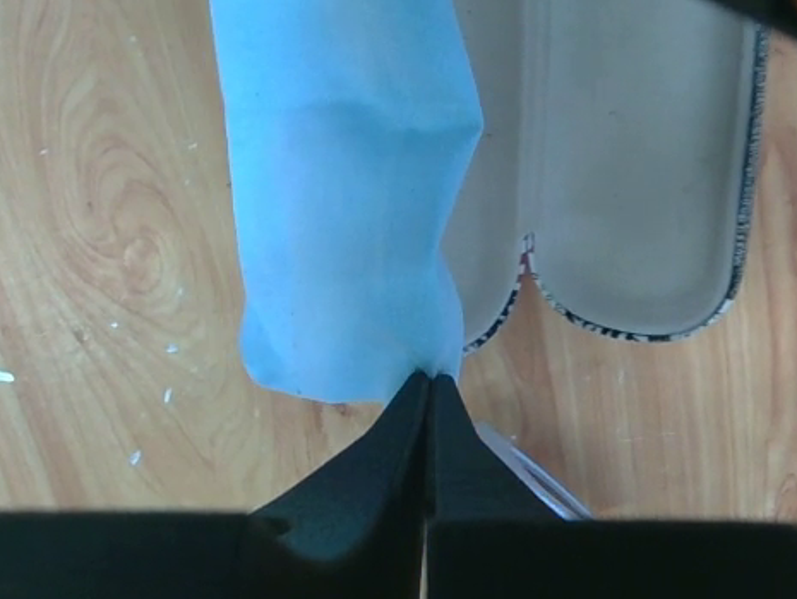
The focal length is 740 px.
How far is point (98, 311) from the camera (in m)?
0.197
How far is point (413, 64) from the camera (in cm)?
12.6
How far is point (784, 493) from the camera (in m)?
0.276
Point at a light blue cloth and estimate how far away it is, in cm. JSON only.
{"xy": [352, 108], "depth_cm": 12.8}
